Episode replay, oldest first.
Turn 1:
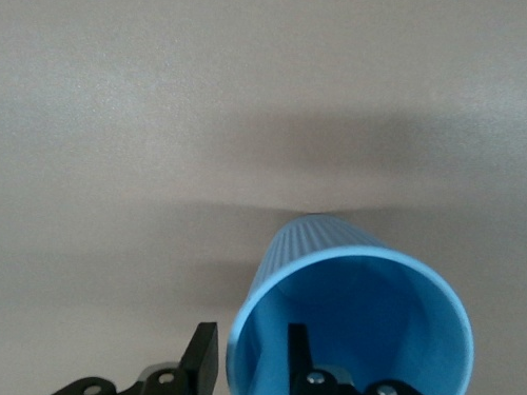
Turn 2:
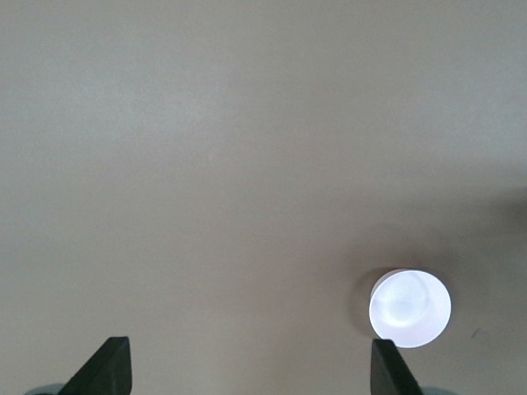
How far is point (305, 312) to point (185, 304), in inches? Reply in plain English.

A straight line from point (305, 312) to point (185, 304) would be 7.3 inches long.

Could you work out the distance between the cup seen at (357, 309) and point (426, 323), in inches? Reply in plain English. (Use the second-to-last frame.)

The real-world distance between the cup seen at (357, 309) and point (426, 323) is approximately 2.4 inches.

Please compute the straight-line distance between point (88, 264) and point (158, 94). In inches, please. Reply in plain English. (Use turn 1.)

In the real scene, point (88, 264) and point (158, 94) are separated by 4.1 inches, point to point.

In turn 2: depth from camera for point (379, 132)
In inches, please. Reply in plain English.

The picture puts point (379, 132) at a depth of 23.4 inches.

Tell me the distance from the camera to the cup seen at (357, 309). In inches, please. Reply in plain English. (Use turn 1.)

The z-distance from the camera to the cup seen at (357, 309) is 8.2 inches.

